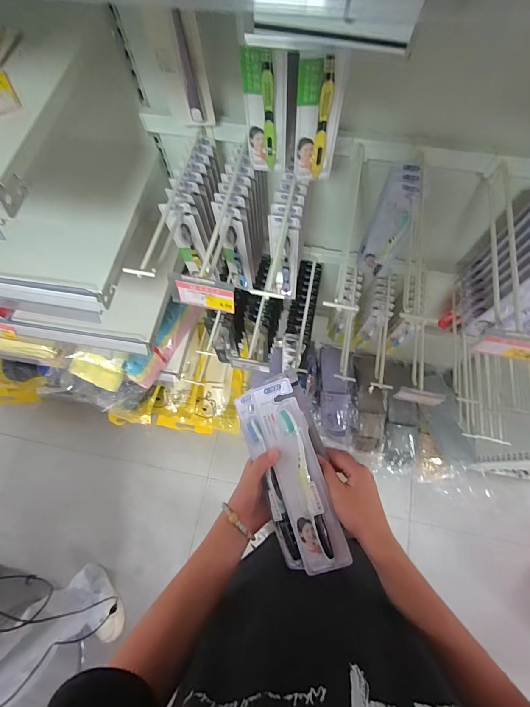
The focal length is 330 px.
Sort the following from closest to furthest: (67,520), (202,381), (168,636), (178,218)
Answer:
(168,636) < (178,218) < (202,381) < (67,520)

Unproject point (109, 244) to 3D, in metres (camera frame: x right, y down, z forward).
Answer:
(-0.290, -0.202, 0.622)

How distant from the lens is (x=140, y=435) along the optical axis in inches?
50.25

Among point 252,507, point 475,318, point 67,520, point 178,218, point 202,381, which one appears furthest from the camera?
point 67,520

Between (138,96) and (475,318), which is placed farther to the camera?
(475,318)

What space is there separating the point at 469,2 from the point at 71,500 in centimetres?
198.6

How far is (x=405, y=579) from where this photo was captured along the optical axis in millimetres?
368

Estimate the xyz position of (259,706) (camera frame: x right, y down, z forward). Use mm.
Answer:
(-4, 234, 222)

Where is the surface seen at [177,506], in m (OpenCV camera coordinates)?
(-0.343, 0.598, 1.310)

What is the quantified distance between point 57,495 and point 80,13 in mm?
1724

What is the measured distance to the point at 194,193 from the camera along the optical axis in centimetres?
50.1

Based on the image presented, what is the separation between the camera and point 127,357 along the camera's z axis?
784 mm

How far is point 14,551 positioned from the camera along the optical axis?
4.746 ft

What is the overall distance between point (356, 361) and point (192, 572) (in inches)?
39.57

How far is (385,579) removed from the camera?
37.4 centimetres

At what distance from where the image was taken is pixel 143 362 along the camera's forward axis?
2.653ft

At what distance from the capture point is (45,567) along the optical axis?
1448mm

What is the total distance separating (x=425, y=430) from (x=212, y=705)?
46.38 inches

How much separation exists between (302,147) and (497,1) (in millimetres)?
378

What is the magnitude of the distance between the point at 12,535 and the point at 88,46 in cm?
180.5

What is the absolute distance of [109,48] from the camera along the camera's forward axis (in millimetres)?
448

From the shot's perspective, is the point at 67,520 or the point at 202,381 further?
the point at 67,520

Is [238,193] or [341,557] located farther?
[238,193]
